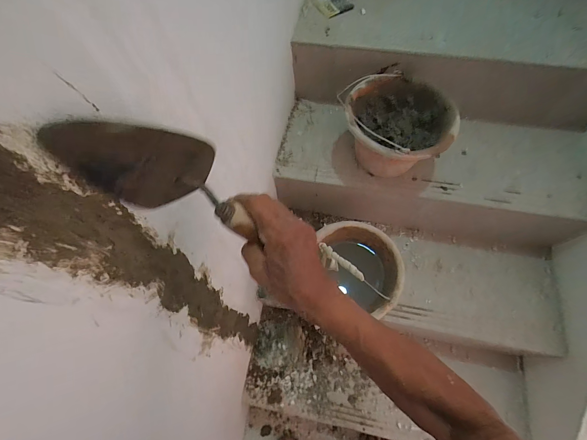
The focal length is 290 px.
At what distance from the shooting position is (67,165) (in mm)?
203

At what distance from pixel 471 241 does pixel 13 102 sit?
99.1 centimetres

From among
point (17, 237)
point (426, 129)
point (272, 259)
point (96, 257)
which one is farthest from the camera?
point (426, 129)

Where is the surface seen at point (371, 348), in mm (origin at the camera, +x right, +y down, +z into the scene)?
(85, 139, 318)

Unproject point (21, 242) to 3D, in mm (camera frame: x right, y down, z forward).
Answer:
(-168, 14, 183)

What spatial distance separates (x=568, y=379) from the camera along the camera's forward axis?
0.789 meters

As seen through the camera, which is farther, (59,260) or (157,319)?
(157,319)

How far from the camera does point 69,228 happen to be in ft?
0.700

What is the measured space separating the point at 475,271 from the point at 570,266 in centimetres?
22.3

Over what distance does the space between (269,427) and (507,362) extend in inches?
31.58

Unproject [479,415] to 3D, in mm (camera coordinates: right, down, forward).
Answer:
(185, 195, 293)

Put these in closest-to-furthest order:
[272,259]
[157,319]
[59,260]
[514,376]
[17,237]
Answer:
1. [17,237]
2. [59,260]
3. [272,259]
4. [157,319]
5. [514,376]

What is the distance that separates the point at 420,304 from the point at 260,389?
1.799ft

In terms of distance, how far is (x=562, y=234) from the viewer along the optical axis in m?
0.740

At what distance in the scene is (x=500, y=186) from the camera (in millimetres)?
761

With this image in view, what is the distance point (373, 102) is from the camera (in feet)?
2.433

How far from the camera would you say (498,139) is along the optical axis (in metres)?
0.741

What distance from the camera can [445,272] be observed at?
849 mm

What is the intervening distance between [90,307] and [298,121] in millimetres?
748

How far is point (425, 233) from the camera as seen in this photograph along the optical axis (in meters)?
0.898

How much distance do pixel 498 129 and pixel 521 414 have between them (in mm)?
853

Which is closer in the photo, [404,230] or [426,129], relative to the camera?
[426,129]

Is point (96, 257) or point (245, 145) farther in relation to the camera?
point (245, 145)
